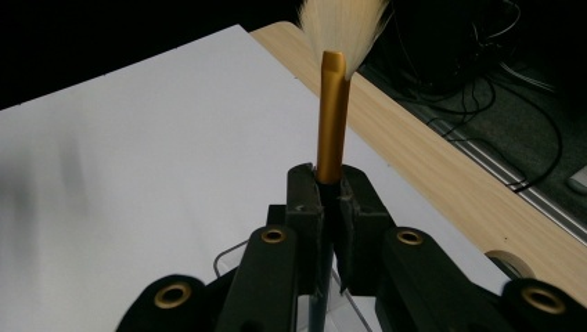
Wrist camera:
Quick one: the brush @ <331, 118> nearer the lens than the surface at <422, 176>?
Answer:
yes
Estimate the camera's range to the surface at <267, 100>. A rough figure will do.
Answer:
0.42 metres
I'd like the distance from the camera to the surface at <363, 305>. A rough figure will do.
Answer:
0.25 metres
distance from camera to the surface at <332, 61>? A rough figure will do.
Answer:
0.08 metres
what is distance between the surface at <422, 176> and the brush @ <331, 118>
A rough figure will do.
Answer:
0.31 metres
